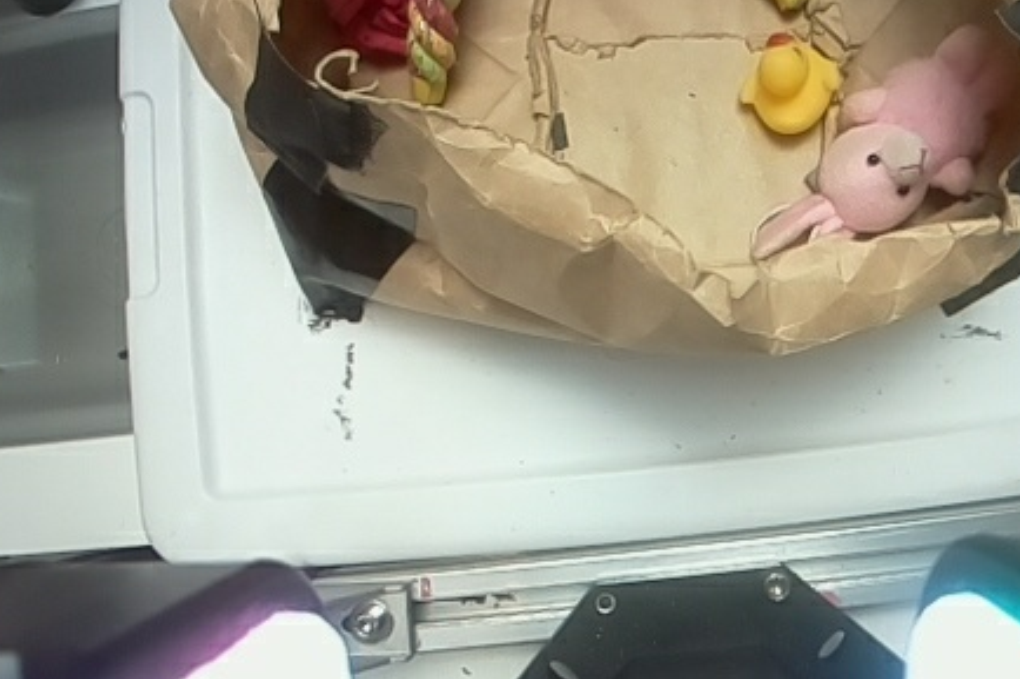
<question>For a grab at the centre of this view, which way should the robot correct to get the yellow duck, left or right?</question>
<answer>right</answer>
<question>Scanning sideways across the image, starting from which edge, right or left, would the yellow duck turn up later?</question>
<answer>left</answer>
